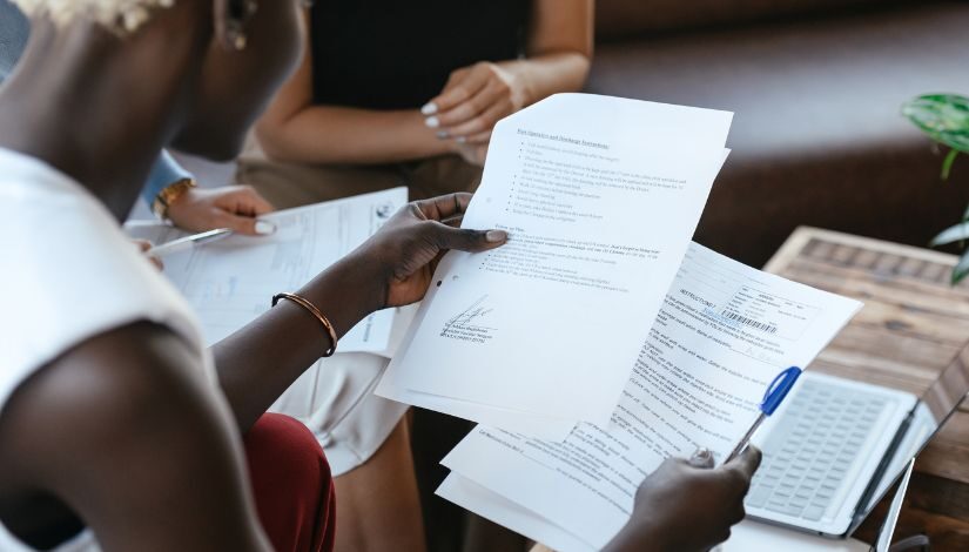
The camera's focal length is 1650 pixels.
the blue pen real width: 1 cm
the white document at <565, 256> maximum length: 27 cm
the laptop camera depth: 146 cm
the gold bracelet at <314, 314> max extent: 6 cm
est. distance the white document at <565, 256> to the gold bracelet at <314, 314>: 20 cm
